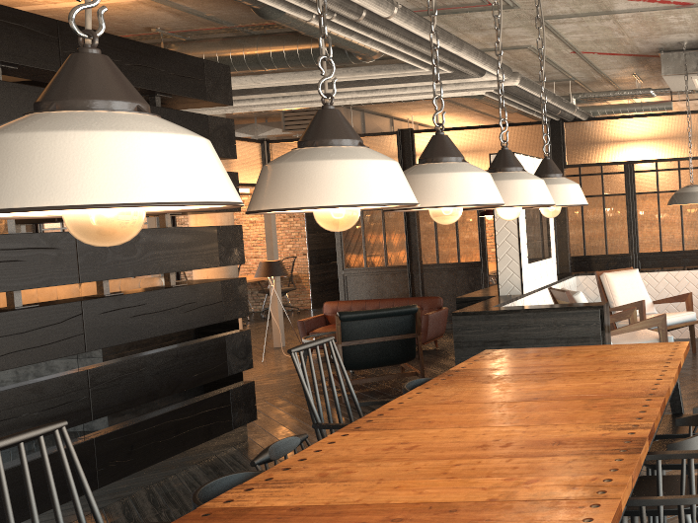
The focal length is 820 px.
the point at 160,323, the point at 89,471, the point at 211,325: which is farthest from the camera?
the point at 211,325

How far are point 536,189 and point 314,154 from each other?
54.0 inches

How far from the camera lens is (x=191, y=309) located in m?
6.22

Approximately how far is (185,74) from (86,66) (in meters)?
5.07

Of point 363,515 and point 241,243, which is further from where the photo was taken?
point 241,243

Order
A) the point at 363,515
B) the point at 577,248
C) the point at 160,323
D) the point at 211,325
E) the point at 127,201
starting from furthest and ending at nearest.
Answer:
the point at 577,248
the point at 211,325
the point at 160,323
the point at 363,515
the point at 127,201

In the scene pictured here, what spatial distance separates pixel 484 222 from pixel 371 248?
67.5 inches

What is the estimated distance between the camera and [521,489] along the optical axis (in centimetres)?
219

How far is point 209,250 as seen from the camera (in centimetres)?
642

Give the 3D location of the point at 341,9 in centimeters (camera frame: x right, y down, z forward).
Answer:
(-4, -137, 479)

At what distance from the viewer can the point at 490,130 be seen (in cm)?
1057

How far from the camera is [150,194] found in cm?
124

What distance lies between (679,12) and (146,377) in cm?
453

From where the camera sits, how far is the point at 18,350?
16.6 ft

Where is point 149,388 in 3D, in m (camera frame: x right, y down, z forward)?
(-1.12, 0.77, 5.85)

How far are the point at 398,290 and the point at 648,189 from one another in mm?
3888

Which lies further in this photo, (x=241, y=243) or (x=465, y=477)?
(x=241, y=243)

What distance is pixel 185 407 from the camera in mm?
6125

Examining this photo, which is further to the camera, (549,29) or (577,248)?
(577,248)

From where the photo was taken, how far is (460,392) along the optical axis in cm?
359

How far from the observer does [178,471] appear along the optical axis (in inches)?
241

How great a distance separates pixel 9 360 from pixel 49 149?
4.02 metres

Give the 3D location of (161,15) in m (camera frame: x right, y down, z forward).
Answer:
(-1.24, -1.75, 6.70)
